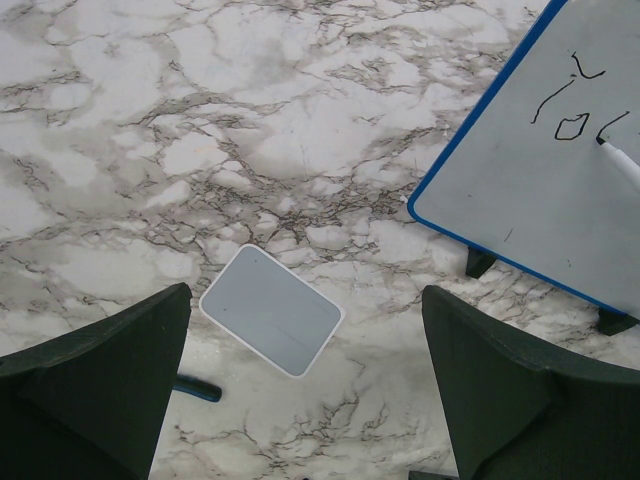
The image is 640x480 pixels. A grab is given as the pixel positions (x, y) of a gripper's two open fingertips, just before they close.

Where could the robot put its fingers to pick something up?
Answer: [[239, 356], [303, 268]]

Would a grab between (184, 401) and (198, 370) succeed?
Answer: Yes

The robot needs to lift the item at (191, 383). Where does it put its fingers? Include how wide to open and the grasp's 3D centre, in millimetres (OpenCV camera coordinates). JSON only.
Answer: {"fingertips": [[165, 378], [238, 400]], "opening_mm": 61, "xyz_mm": [-97, 116, 312]}

